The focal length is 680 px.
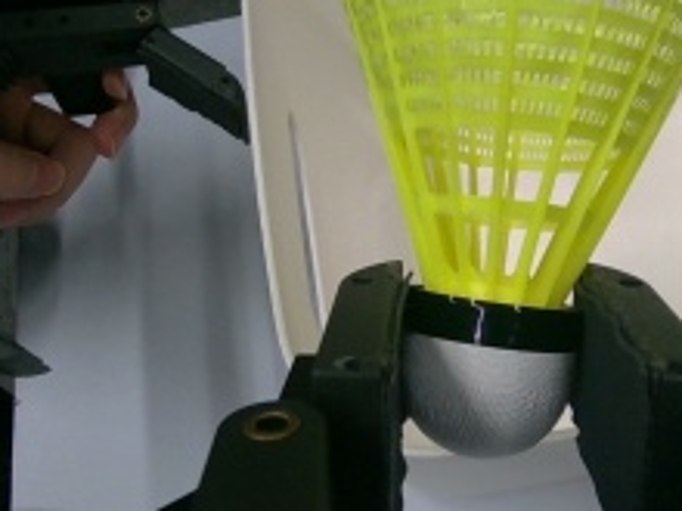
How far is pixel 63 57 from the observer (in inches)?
8.99

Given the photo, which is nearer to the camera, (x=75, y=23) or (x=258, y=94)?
(x=258, y=94)

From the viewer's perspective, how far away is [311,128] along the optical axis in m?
0.259

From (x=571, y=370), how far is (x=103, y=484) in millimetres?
263

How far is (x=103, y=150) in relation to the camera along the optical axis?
0.264 meters

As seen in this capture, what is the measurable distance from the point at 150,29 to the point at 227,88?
3.3cm

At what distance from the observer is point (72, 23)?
0.223 m

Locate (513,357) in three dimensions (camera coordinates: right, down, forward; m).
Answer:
(0.022, 0.013, 0.085)

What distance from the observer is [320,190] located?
0.871 feet

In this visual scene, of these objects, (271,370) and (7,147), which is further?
(271,370)

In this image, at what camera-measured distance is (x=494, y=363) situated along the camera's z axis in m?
0.085

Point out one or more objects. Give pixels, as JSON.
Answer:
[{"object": "shuttlecock", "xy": [534, 94]}]

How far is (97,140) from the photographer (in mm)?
262

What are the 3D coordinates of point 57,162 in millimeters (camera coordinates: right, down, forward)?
(-106, -35, 270)

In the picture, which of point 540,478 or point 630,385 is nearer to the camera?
point 630,385

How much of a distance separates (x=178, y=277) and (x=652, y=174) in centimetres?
23.9

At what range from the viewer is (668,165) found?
1.048ft
